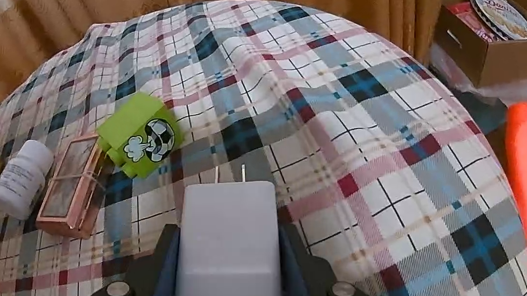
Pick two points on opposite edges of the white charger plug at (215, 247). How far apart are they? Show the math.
Real size ≈ 3.7 cm
Edge pixels: (179, 247), (279, 247)
Size in the image = 279 − 179 = 100 px
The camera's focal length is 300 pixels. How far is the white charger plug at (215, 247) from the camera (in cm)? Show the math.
Depth = focal length × real size ÷ size in the image = 300 × 3.7 ÷ 100 = 11.1 cm
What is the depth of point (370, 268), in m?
0.100
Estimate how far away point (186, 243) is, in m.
0.107
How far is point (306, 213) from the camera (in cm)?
12.6
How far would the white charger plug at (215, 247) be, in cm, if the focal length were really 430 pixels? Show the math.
Depth = focal length × real size ÷ size in the image = 430 × 3.7 ÷ 100 = 15.9 cm
